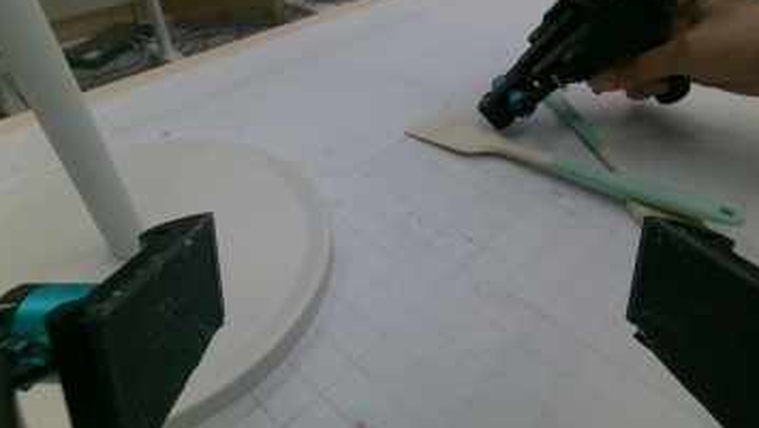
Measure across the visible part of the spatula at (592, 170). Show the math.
Real size ~ 20.4 cm
Edge pixels: (419, 122), (736, 210)
Size in the image = sqrt((736 - 419)**2 + (210 - 122)**2) = 329 px
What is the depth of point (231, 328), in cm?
20.4
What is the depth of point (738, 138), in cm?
33.8
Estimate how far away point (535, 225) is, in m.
0.27
